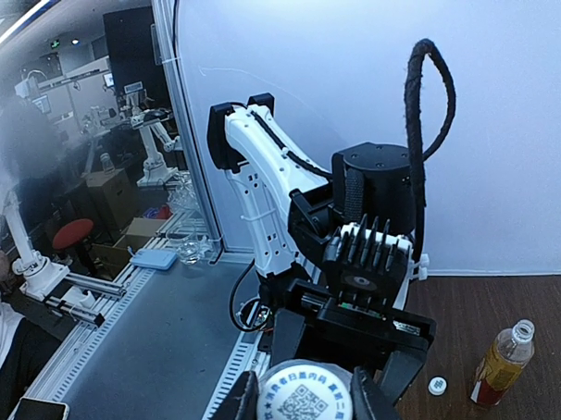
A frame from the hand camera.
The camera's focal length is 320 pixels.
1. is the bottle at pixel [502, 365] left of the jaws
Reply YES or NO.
NO
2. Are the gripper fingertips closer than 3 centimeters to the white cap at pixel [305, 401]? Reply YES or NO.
YES
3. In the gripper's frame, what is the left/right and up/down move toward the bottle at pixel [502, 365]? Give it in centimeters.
right 27.9 centimeters and down 23.6 centimeters
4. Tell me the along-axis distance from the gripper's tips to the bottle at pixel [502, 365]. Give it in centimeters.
17.1 centimeters
